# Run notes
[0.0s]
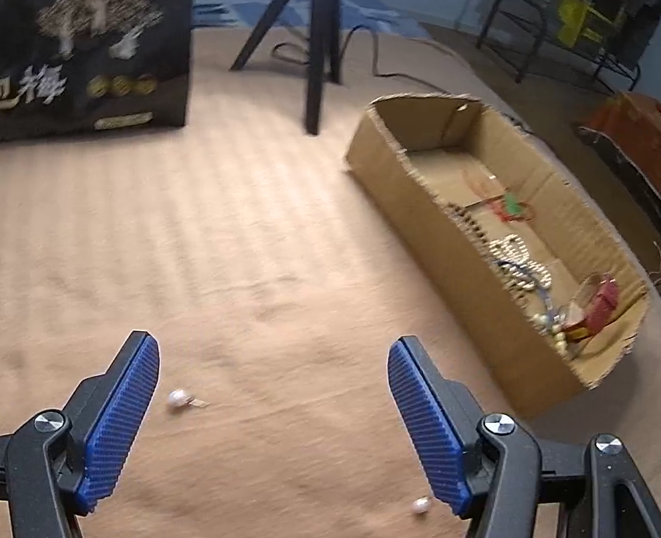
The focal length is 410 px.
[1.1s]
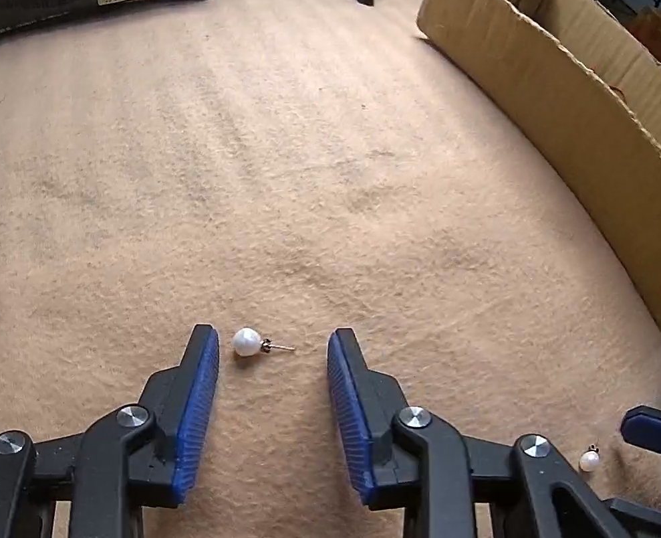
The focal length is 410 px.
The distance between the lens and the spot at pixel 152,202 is 14.4 centimetres.
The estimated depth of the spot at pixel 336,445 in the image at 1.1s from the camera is 11.9 centimetres.
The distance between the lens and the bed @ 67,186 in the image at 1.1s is 13.8 centimetres.
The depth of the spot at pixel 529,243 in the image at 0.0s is 35.4 centimetres.
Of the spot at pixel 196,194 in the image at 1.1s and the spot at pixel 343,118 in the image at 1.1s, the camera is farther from the spot at pixel 343,118 in the image at 1.1s.
